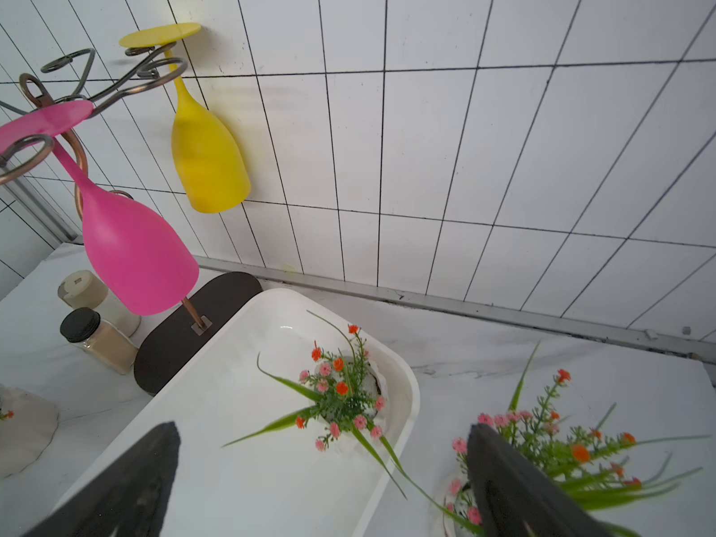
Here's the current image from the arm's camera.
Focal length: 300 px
If a sheet were pulled sideways across the picture so it covered the jar lid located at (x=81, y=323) before the potted gypsophila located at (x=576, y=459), which side would it come from, right or left? Answer: left
Imagine looking back at the camera from the far side of the scene. Would the jar lid be on your left or right compared to the potted gypsophila? Answer: right
If each object's y is its pixel distance from the top edge of the image, which is nearer zero, the jar lid or the potted gypsophila? Answer: the jar lid
